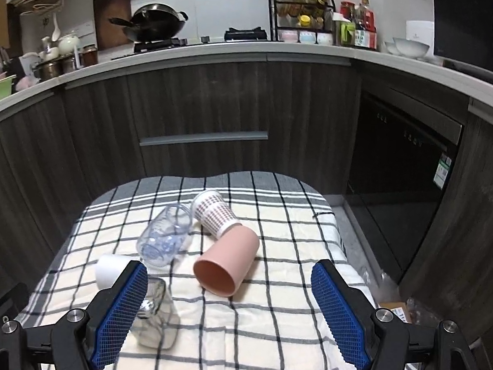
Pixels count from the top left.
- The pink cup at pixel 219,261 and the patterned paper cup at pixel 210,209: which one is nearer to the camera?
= pink cup
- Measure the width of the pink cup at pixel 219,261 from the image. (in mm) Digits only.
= 67
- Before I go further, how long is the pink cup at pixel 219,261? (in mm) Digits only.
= 119
